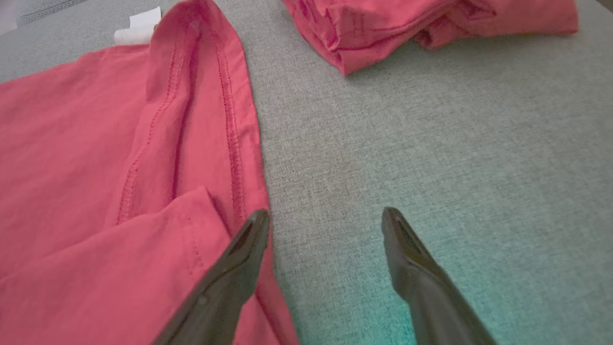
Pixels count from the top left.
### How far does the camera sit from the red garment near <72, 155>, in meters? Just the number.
0.147

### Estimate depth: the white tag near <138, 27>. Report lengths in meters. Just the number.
0.204

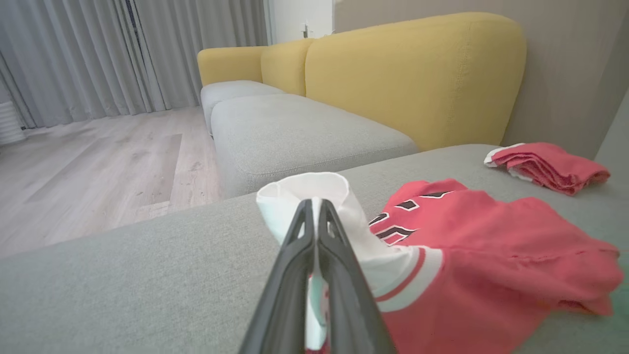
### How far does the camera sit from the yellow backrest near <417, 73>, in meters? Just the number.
0.722

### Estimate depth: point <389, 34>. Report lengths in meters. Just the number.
0.834

